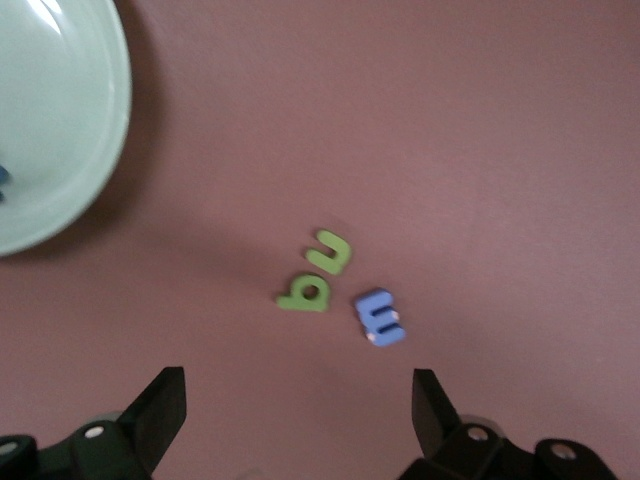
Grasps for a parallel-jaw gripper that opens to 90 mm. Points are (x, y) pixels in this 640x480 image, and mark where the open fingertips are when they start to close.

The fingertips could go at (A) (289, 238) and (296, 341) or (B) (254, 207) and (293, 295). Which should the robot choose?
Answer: A

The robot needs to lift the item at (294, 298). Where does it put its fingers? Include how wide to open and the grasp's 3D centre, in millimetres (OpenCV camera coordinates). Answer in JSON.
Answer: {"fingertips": [[289, 249], [321, 334]], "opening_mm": 63, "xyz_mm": [-12, 32, 257]}

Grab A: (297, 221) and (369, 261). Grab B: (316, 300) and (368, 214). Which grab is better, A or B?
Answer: A

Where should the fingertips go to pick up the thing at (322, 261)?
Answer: [[299, 231], [358, 268]]

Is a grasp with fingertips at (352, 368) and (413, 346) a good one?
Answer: No

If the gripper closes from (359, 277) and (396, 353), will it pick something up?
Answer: Yes

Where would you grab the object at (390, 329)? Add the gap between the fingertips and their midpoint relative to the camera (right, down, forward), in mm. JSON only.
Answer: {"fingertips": [[347, 328], [409, 304]], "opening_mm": 46, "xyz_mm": [38, 49, 265]}

